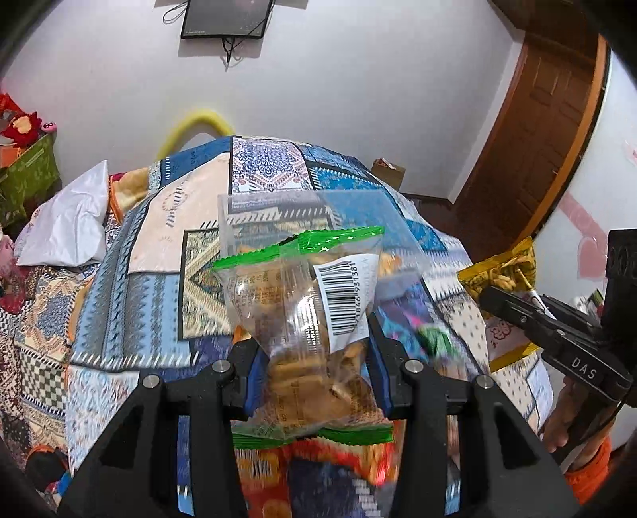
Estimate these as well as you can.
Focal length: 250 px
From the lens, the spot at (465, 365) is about 26.6 cm away.
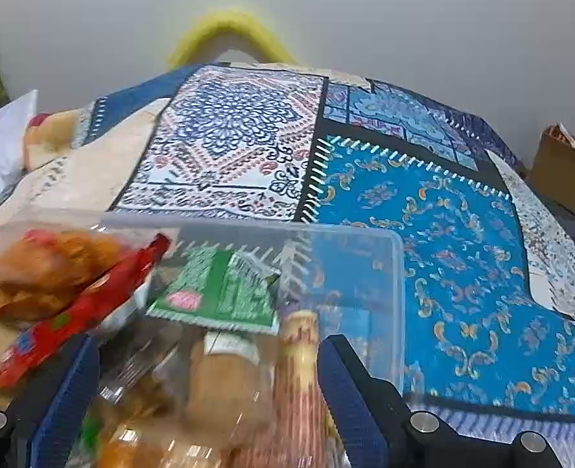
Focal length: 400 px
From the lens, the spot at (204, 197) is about 34.1 cm away.
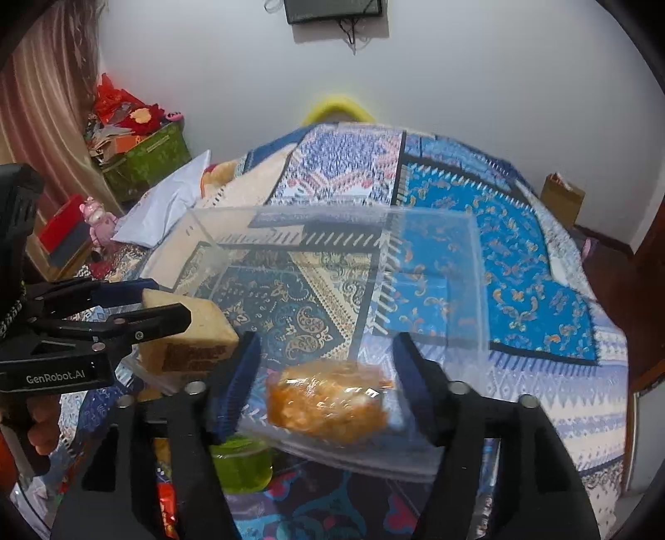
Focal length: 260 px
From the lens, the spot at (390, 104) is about 92.8 cm away.
